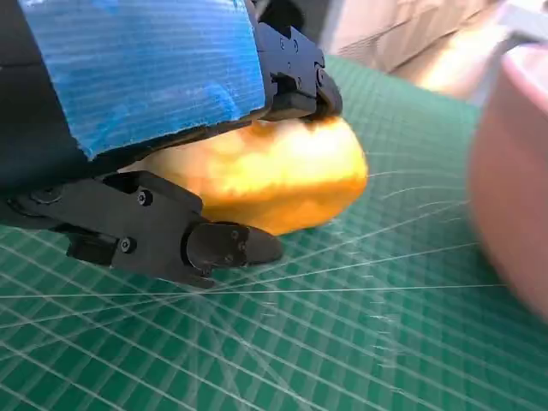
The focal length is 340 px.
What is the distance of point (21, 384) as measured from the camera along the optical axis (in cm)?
11.1

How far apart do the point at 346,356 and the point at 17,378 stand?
0.390 ft

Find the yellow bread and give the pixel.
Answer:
(266, 175)

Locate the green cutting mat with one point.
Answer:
(342, 343)

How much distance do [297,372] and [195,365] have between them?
0.129 feet

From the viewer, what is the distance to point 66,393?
4.39 inches

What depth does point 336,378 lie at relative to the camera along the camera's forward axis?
13.1cm

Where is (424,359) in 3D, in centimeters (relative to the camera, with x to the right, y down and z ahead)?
(6.6, 6.6, 14.4)

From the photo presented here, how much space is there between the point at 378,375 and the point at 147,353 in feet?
0.300

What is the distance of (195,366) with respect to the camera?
126 millimetres

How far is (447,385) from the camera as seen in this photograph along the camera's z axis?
0.139m

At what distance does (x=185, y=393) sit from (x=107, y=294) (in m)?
0.051

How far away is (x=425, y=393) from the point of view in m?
0.135

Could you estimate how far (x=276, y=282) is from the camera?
158 mm

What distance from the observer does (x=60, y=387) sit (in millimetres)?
112

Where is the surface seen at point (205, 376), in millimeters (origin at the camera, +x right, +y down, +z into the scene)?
(-25, 63, 124)
